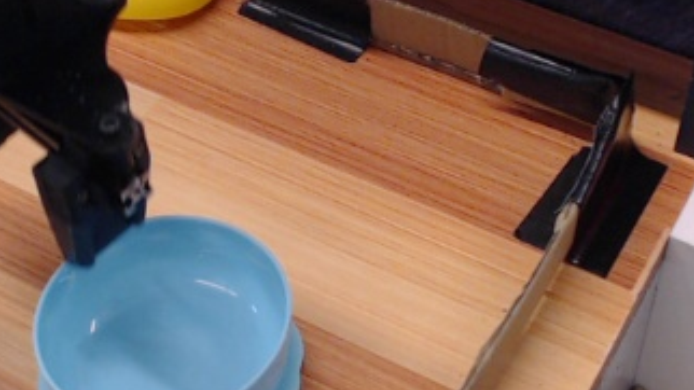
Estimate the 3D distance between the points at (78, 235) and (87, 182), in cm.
2.3
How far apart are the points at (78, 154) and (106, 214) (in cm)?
3.7
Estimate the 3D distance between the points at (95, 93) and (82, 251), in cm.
5.4
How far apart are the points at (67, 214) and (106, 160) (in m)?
0.019
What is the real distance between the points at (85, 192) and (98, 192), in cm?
0.5
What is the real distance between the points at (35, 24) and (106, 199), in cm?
5.1
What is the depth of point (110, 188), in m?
0.341
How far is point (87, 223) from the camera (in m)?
0.351
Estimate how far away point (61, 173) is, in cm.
33.8
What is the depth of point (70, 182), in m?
0.337
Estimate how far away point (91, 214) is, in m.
0.350
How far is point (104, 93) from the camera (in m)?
0.335
